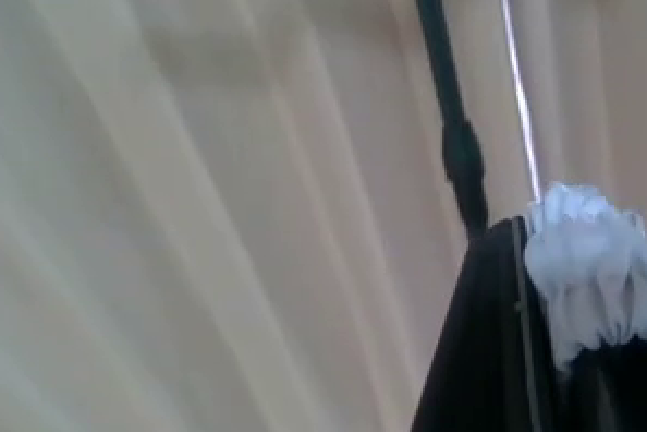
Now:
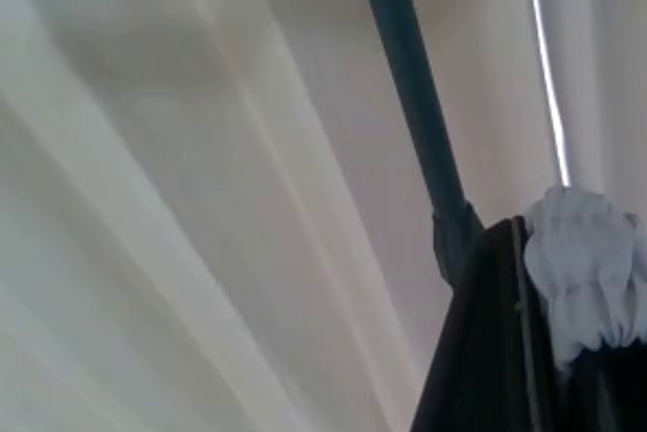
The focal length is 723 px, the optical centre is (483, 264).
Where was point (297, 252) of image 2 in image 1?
[311, 230]
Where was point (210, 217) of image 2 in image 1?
[243, 194]
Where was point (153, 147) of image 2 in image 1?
[203, 131]
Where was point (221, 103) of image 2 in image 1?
[259, 96]
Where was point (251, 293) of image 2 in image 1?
[271, 267]
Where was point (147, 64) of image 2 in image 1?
[205, 61]
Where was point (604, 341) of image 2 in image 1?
on the gripper
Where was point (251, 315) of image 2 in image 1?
[269, 288]
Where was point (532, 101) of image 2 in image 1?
[505, 96]
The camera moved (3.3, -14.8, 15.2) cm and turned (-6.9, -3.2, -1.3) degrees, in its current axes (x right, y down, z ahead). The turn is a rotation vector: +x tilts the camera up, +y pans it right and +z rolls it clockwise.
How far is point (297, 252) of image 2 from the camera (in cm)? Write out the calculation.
Match in image 1: (311, 230)
Lens distortion: small
Without the rotation = (311, 230) rotated by (6.9, 3.2, 1.3) degrees = (353, 139)
Parallax in y = 139 - 252 = -113 px
Pixels from centre = 139 - 264 = -125 px
Depth = (focal length × move down - pixels from centre × move ahead) / parallax = (723 × (-14.8) - (-125) × 15.2) / (-113) = (-10700.4 - (-1900)) / (-113) = -8800.4 / (-113) = 77.9 cm
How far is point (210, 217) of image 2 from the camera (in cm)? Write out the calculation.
Match in image 1: (243, 194)
Lens distortion: small
Without the rotation = (243, 194) rotated by (6.9, 3.2, 1.3) degrees = (286, 102)
Parallax in y = 102 - 217 = -115 px
Pixels from centre = 102 - 264 = -162 px
Depth = (focal length × move down - pixels from centre × move ahead) / parallax = (723 × (-14.8) - (-162) × 15.2) / (-115) = (-10700.4 - (-2462.4)) / (-115) = -8238 / (-115) = 71.6 cm
